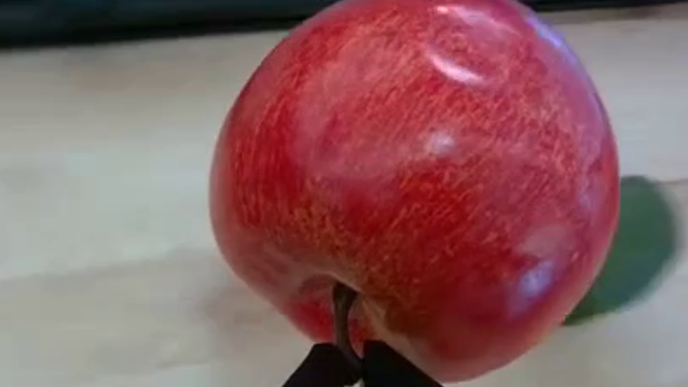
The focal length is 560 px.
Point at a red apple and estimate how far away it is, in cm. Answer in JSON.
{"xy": [417, 163], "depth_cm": 9.2}
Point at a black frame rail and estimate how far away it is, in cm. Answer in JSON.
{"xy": [64, 4], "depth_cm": 21.7}
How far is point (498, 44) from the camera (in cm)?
9.5
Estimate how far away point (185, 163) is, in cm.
23.0
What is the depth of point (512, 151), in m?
0.09
